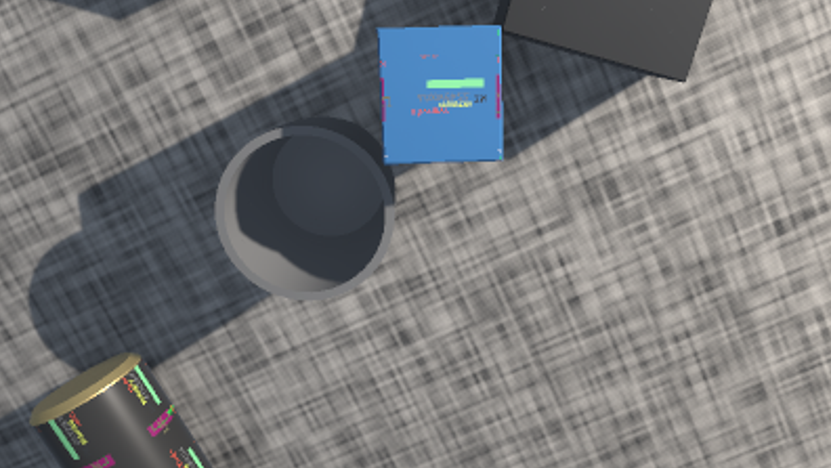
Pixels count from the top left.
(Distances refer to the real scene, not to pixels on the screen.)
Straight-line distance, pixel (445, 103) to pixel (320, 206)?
About 15.8 cm.

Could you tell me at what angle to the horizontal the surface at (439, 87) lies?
About 0°.

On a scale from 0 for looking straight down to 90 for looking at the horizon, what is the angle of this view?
About 13°.

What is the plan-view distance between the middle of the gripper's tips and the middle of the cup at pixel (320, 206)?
About 8.3 cm.

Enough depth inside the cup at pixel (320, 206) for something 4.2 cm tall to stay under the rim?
Yes.

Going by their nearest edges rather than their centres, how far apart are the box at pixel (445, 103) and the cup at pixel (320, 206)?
About 0.7 cm.

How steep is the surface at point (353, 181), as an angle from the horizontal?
About 0°.

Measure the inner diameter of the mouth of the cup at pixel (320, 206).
About 7.3 cm.

